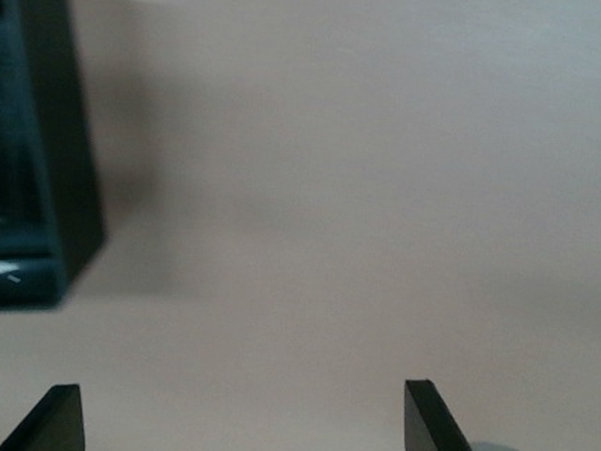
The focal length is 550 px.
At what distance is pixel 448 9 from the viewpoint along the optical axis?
405 millimetres

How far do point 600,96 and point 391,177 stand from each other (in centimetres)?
16.9

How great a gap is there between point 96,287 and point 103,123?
0.496 ft

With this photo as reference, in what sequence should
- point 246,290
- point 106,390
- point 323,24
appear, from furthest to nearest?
point 106,390 → point 246,290 → point 323,24

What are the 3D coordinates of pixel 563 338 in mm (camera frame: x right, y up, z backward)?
(225, -97, -482)

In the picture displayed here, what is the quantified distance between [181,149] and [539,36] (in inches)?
11.52

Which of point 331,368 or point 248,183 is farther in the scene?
point 331,368

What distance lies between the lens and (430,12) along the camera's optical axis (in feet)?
1.333

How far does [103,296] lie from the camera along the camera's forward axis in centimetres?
49.8

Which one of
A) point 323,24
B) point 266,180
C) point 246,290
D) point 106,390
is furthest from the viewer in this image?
point 106,390

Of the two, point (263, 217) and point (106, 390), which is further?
point (106, 390)

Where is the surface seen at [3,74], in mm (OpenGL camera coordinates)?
(-247, 126, -437)

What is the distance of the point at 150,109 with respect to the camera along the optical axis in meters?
0.443

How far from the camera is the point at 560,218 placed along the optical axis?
449mm

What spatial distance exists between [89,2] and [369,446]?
462 millimetres

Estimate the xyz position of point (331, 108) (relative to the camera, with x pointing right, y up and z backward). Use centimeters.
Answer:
(2.4, 9.4, -43.3)

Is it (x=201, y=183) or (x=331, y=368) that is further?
(x=331, y=368)

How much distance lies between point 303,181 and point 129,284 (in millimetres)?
185

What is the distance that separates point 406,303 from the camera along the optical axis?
1.578 feet

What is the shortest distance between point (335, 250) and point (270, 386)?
5.80 inches

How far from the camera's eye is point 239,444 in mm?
537

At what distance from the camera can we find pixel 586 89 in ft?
1.368

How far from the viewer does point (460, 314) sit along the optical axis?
48.1cm
